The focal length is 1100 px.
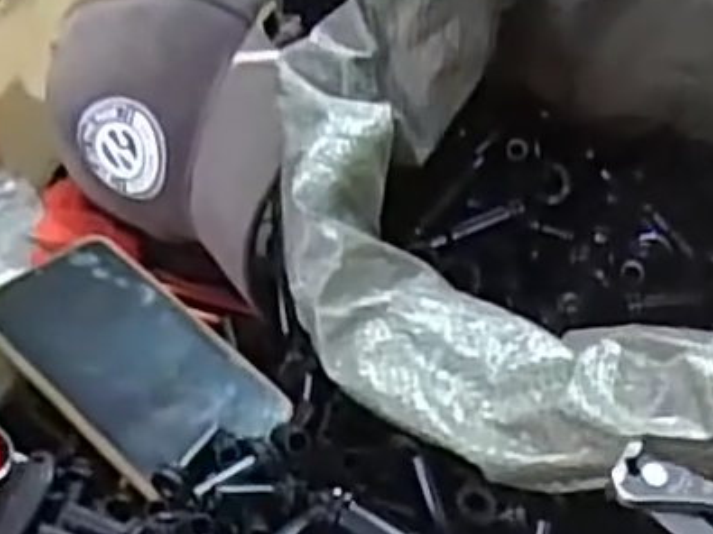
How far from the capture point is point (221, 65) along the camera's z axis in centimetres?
61.1

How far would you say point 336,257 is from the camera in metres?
0.470

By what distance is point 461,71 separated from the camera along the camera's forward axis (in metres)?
0.568

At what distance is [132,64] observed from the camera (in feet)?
2.005

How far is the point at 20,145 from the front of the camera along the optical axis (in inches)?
29.86

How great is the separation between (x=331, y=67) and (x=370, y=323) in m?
0.136

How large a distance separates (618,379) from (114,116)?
32.0 centimetres

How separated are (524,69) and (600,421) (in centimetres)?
35.2

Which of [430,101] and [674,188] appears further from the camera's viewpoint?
[674,188]

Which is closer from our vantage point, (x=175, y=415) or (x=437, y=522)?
(x=437, y=522)

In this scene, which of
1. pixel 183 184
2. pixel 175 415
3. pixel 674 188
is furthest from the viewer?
pixel 674 188

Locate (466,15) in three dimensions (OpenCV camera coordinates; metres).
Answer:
(0.055, -0.125, 0.552)

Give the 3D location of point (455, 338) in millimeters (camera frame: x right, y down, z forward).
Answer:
(42, 30, 467)

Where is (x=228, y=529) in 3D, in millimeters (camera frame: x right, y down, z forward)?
(-51, 107, 460)

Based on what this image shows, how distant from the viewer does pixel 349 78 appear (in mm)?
534

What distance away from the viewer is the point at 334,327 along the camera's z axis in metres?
0.463

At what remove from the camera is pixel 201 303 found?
60.8 cm

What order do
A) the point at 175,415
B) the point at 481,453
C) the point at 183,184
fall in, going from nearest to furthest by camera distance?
the point at 481,453, the point at 175,415, the point at 183,184

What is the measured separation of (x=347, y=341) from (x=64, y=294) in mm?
186

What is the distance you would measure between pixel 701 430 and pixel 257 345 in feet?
0.796

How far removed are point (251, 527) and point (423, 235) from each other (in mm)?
214

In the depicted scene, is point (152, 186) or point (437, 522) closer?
point (437, 522)

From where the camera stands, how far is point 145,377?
0.538m
